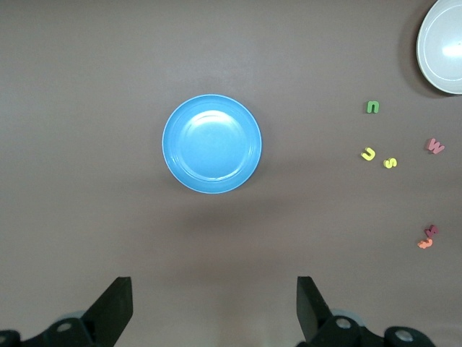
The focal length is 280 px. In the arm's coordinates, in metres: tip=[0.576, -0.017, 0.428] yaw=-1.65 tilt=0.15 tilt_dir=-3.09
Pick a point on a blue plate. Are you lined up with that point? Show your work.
Blue plate: at (212, 136)
Spot straight below the gripper: (223, 157)
Gap right in the picture ≈ -0.022 m
Gap up in the picture ≈ 0.043 m
Picture right, in the arm's axes = (cos(yaw), sin(yaw)) = (cos(-1.65), sin(-1.65)) = (-0.079, -0.997)
Picture up, in the arm's axes = (-sin(yaw), cos(yaw)) = (0.997, -0.079)
Move = gap right × picture right + gap up × picture up = -0.022 × (-0.079, -0.997) + 0.043 × (0.997, -0.079) = (0.045, 0.019) m
Goal = tip + move = (0.576, -0.017) + (0.045, 0.019) = (0.621, 0.002) m
Length of the move = √(0.045² + 0.019²) = 0.049 m
Lined up (within 0.02 m)? 0.049 ≥ 0.02, so no
